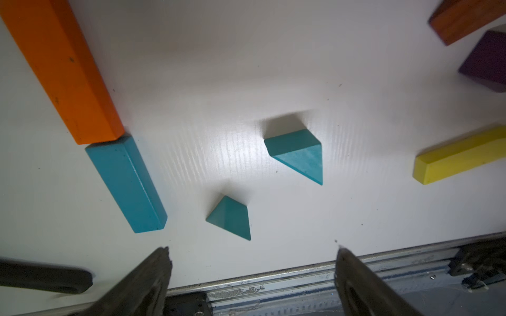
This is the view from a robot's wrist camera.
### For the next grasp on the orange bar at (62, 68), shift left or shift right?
left

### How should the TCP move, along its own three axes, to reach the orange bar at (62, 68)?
11.5 cm left / 8.5 cm up / 5.6 cm forward

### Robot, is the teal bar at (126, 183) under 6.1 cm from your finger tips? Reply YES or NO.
NO

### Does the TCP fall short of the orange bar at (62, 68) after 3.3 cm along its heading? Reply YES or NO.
YES

